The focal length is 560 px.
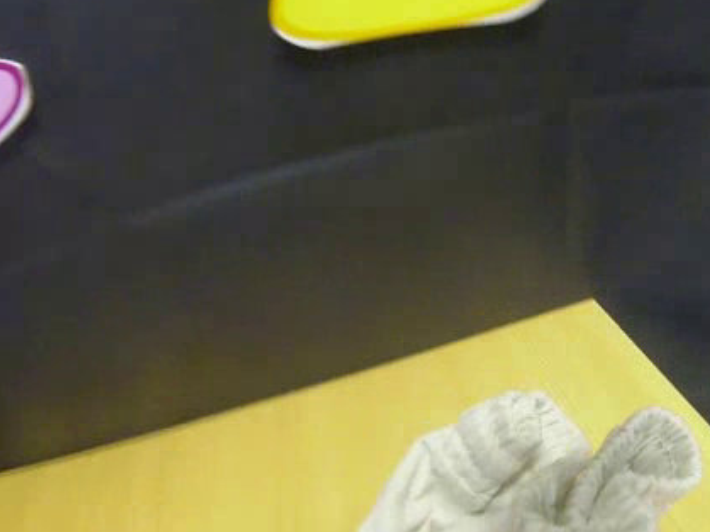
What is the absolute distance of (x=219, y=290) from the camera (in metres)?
0.407

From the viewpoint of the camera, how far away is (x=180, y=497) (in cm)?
42.0

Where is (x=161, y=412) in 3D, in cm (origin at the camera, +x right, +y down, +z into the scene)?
(-18.9, 14.3, 47.0)

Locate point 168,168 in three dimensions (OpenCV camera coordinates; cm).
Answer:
(-12.7, -7.2, 34.0)

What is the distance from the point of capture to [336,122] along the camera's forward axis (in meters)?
0.345

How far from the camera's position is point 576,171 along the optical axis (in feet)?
1.303

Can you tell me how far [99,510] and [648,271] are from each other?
0.585 meters

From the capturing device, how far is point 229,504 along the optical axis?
400 mm

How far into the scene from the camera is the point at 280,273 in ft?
1.342

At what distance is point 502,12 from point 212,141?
0.200 m

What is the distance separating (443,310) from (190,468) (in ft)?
0.926

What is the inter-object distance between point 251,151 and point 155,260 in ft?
0.370

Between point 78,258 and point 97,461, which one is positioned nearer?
point 78,258

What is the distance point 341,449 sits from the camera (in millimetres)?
426

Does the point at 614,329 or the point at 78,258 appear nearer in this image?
the point at 78,258

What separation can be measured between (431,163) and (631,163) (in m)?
0.167

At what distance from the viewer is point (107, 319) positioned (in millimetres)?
402

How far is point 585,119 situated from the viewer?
0.366 meters

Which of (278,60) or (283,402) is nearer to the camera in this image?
(278,60)

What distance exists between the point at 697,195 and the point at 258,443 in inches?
18.15

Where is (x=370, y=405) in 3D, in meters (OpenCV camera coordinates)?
(0.009, 0.138, 0.468)
